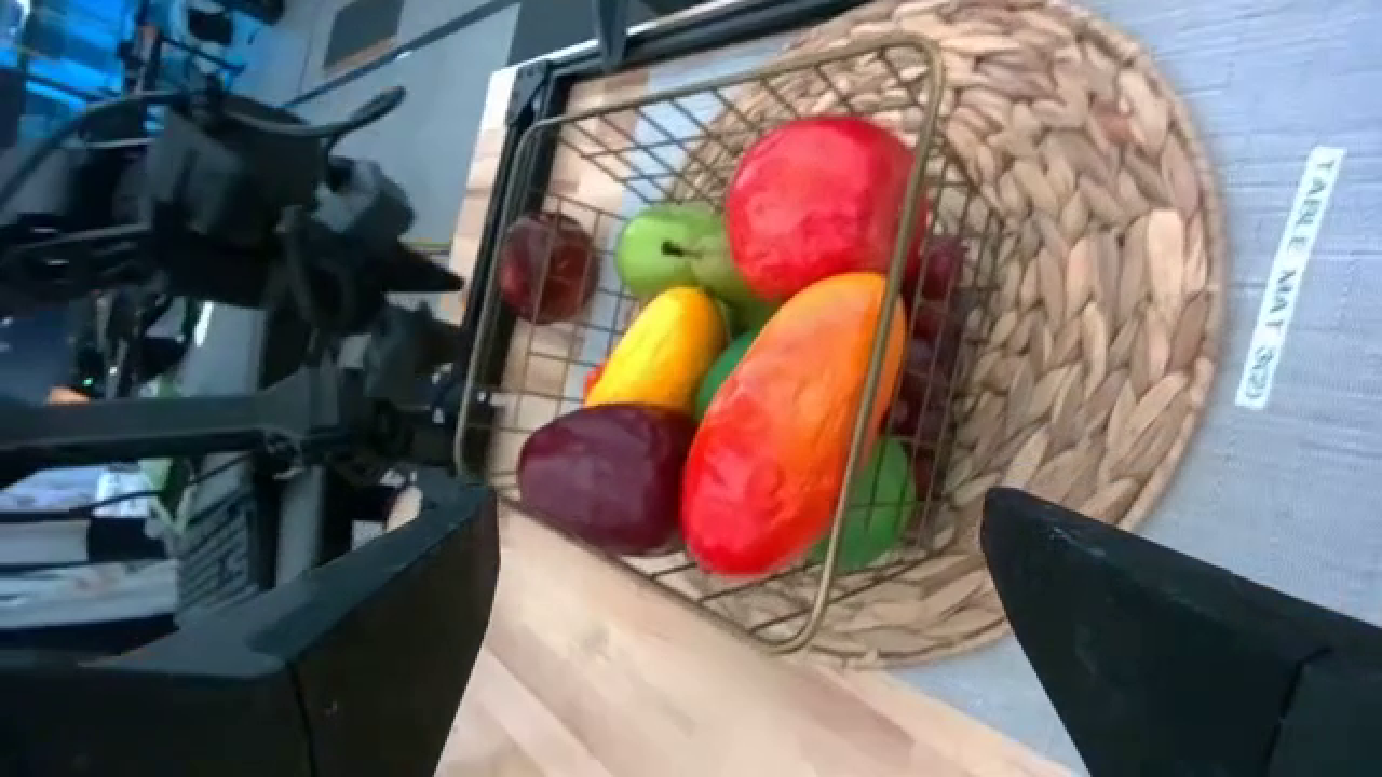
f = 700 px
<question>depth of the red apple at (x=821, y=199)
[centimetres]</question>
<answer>26.0 centimetres</answer>
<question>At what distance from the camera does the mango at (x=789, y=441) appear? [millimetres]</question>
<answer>236 millimetres</answer>
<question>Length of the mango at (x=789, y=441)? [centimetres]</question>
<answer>10.9 centimetres</answer>
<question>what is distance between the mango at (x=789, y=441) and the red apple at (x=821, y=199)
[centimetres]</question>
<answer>9.3 centimetres</answer>
